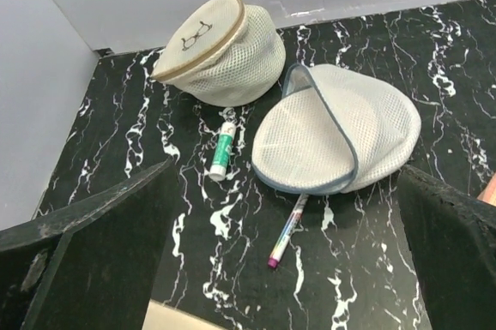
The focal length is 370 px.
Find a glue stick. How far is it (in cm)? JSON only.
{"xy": [220, 163], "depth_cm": 46.6}
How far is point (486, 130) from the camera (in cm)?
45.3
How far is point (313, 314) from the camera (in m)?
0.358
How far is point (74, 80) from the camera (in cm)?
63.6
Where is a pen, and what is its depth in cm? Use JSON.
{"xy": [295, 216], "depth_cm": 41.6}
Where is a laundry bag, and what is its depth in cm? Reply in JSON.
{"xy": [220, 62], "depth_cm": 48.0}
